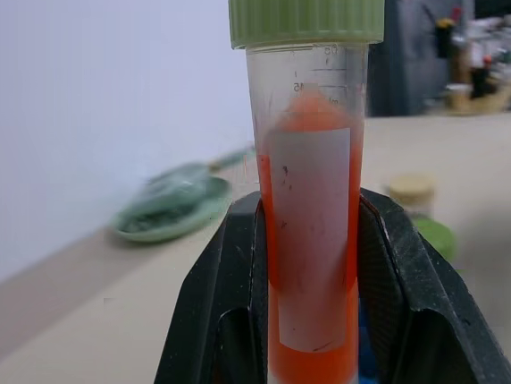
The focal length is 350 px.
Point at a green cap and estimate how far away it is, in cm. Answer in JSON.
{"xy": [315, 5], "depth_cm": 6.7}
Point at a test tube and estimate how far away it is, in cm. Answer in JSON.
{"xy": [305, 26], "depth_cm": 6.8}
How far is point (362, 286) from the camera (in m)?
0.085
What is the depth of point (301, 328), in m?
0.091
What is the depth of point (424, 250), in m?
0.067
